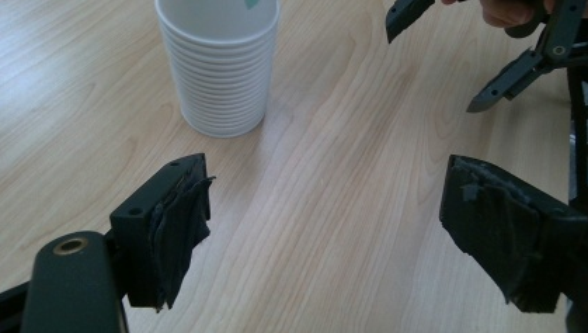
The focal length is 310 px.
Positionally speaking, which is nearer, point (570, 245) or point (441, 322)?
point (570, 245)

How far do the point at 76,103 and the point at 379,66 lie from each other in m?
0.279

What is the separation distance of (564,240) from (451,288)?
18.2 cm

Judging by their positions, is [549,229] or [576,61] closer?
[549,229]

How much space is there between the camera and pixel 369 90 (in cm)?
29.9

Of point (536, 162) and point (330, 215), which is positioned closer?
point (330, 215)

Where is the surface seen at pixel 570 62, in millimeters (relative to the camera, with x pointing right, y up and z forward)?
(153, 57, 167)

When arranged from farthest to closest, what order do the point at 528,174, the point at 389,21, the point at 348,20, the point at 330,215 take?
the point at 348,20, the point at 528,174, the point at 330,215, the point at 389,21

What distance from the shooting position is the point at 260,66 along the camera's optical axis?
199 mm

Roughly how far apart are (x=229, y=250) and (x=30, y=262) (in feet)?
0.394

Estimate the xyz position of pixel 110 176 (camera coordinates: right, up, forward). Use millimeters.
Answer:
(-132, -7, 219)

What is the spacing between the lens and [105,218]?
0.671ft

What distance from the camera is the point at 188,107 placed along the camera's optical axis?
0.227 m

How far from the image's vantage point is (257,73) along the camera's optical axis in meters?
0.202

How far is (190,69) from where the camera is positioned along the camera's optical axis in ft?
0.619

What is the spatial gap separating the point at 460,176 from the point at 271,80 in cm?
22.6

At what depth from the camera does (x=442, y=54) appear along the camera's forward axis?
34.3 cm

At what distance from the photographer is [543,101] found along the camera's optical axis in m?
0.333

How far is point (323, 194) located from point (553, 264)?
0.176m

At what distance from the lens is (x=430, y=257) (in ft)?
0.748

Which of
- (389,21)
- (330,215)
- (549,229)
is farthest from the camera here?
(330,215)

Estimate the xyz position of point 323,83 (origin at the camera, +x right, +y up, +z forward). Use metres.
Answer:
(0.028, 0.080, 0.293)

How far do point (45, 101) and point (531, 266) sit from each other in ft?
1.019
